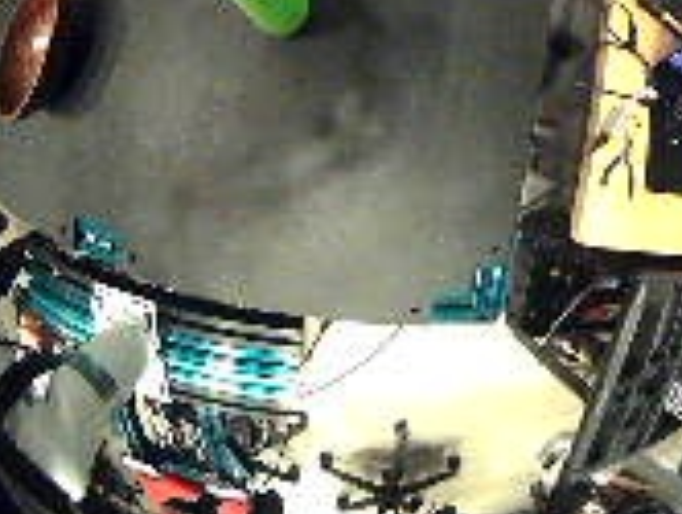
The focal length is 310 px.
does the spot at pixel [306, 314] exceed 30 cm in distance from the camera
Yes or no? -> Yes.
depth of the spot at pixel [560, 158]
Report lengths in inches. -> 40.3 in.
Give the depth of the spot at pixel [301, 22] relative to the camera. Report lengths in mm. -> 296 mm.
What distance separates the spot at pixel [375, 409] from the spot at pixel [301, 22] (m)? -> 1.535 m.
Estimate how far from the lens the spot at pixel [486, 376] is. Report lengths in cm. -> 146.0 cm.
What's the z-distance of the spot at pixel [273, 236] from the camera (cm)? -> 37.9 cm.
